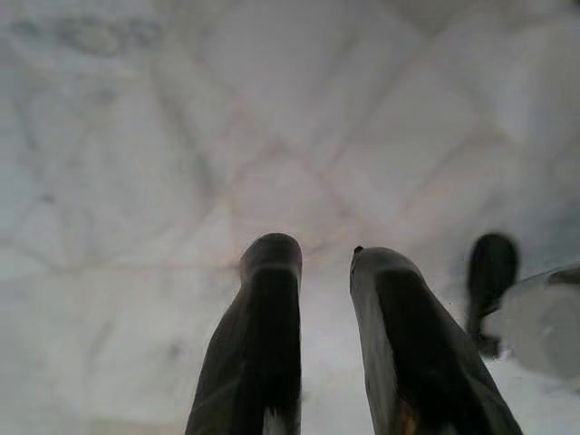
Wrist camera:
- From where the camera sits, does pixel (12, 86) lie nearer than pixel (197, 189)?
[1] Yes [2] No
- [2]
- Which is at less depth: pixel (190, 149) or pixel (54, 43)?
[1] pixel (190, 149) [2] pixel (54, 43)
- [1]
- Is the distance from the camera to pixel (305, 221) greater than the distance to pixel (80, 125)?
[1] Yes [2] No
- [2]
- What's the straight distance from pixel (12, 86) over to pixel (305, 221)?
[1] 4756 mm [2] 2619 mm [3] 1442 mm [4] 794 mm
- [4]
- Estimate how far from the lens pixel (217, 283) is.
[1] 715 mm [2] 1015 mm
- [1]
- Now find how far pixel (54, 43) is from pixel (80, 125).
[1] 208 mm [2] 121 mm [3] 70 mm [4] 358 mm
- [1]
